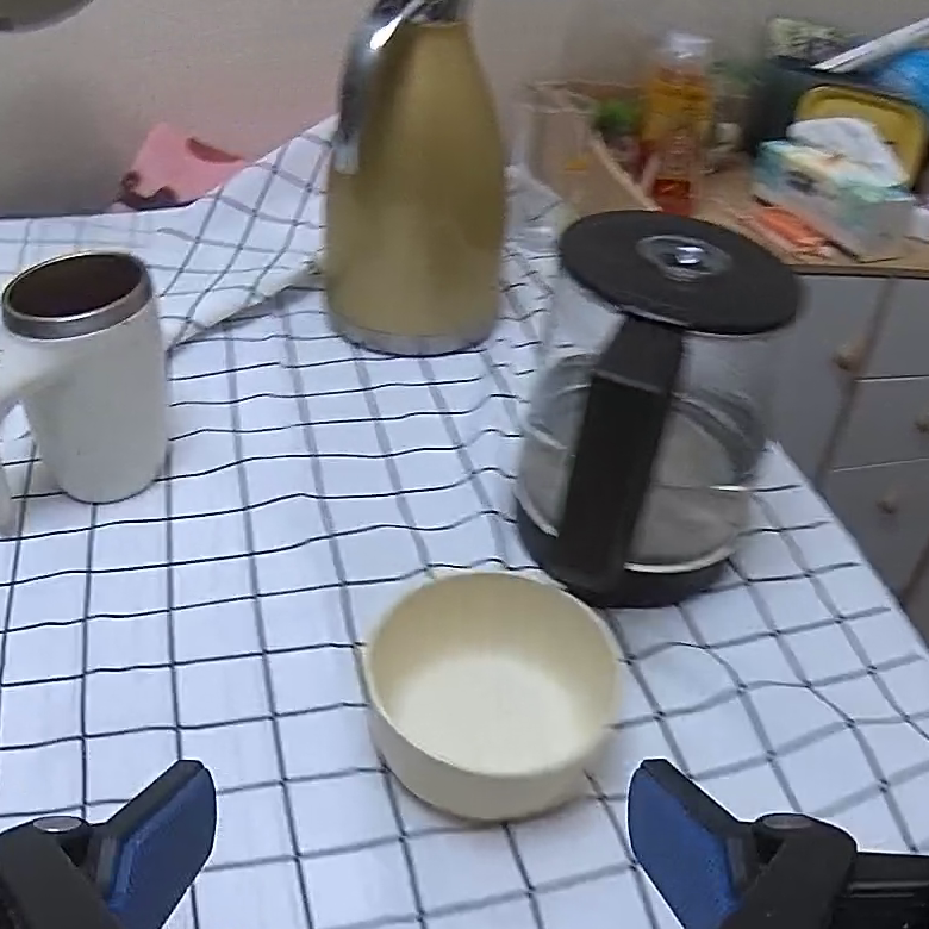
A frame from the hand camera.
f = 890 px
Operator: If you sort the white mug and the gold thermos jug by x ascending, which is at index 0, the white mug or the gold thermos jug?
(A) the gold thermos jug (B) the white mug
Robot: B
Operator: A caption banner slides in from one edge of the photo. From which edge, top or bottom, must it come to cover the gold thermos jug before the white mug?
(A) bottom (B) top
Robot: B
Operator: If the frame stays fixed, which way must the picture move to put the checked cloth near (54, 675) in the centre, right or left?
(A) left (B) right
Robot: B
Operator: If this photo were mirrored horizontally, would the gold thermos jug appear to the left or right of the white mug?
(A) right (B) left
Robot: B
